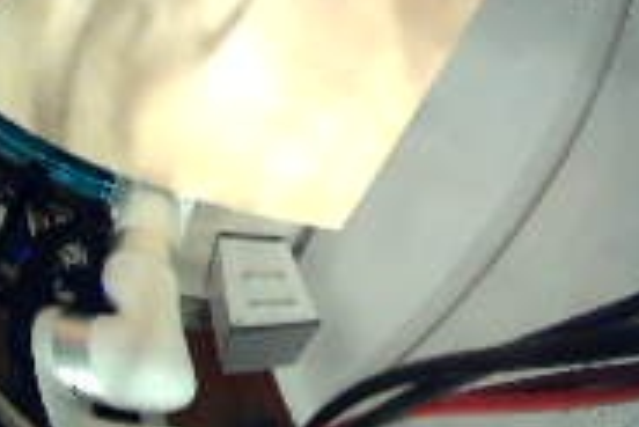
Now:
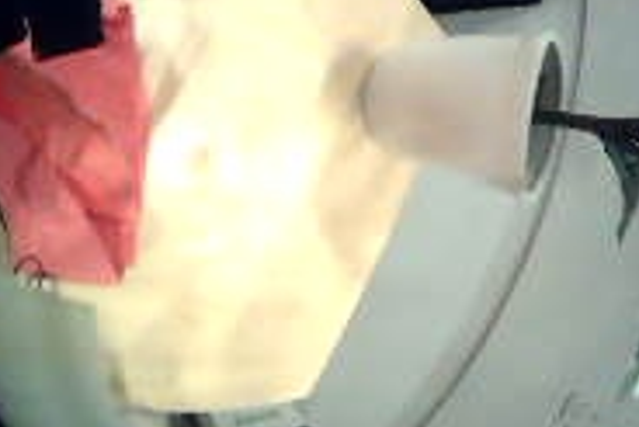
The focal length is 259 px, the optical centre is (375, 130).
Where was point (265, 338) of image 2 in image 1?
[322, 110]
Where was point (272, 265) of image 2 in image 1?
[350, 23]
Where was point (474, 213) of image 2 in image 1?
[520, 104]
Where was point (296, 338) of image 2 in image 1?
[349, 128]
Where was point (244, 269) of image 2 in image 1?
[328, 15]
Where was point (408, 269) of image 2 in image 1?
[448, 154]
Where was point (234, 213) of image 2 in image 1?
out of view
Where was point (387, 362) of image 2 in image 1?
[411, 250]
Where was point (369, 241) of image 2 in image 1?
[431, 49]
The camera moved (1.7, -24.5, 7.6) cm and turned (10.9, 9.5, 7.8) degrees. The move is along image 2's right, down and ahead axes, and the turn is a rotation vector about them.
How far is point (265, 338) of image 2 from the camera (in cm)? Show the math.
Same point in image 1: (322, 110)
Lens distortion: too large to triangulate
Depth ≈ 29.7 cm
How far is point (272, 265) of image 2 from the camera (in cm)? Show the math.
Same point in image 1: (350, 23)
Lens distortion: too large to triangulate
Depth ≈ 29.3 cm
